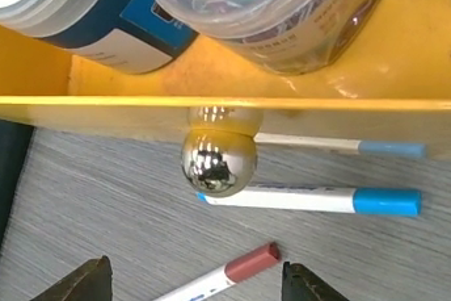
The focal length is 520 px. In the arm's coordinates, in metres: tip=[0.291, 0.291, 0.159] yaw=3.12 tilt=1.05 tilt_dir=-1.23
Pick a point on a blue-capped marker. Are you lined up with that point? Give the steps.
Blue-capped marker: at (382, 201)
Where the gripper would land if it went straight down: (338, 264)
Error right in the picture ~ 0.025 m
Error up in the picture ~ 0.032 m
Picture right, in the arm's axes = (cos(yaw), sin(yaw)) = (cos(3.12), sin(3.12)) = (-1.000, 0.022)
Picture up, in the arm's axes = (-sin(yaw), cos(yaw)) = (-0.022, -1.000)
Move = error right * picture right + error up * picture up = 0.025 * (-1.000, 0.022) + 0.032 * (-0.022, -1.000) = (-0.026, -0.031) m
Goal = tip + move = (0.291, 0.291) + (-0.026, -0.031) = (0.265, 0.260) m
Distance to move = sqrt((-0.026)**2 + (-0.031)**2) = 0.040 m
Lined up (within 0.02 m)? 0.040 >= 0.02, so no
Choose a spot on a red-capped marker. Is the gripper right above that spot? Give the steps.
Red-capped marker: at (266, 256)
Where the gripper would land if it went straight down: (338, 264)
Error right in the picture ~ -0.037 m
Error up in the picture ~ 0.004 m
Picture right, in the arm's axes = (cos(yaw), sin(yaw)) = (cos(3.12), sin(3.12)) = (-1.000, 0.022)
Picture up, in the arm's axes = (-sin(yaw), cos(yaw)) = (-0.022, -1.000)
Move = error right * picture right + error up * picture up = -0.037 * (-1.000, 0.022) + 0.004 * (-0.022, -1.000) = (0.037, -0.005) m
Goal = tip + move = (0.291, 0.291) + (0.037, -0.005) = (0.328, 0.286) m
Distance to move = sqrt(0.037**2 + (-0.005)**2) = 0.037 m
Lined up (within 0.02 m)? 0.037 >= 0.02, so no
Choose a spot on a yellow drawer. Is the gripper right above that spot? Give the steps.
Yellow drawer: at (420, 76)
Where the gripper would land if it went straight down: (338, 264)
Error right in the picture ~ 0.057 m
Error up in the picture ~ 0.061 m
Picture right, in the arm's axes = (cos(yaw), sin(yaw)) = (cos(3.12), sin(3.12)) = (-1.000, 0.022)
Picture up, in the arm's axes = (-sin(yaw), cos(yaw)) = (-0.022, -1.000)
Move = error right * picture right + error up * picture up = 0.057 * (-1.000, 0.022) + 0.061 * (-0.022, -1.000) = (-0.058, -0.060) m
Goal = tip + move = (0.291, 0.291) + (-0.058, -0.060) = (0.233, 0.231) m
Distance to move = sqrt((-0.058)**2 + (-0.060)**2) = 0.083 m
Lined up (within 0.02 m)? 0.083 >= 0.02, so no
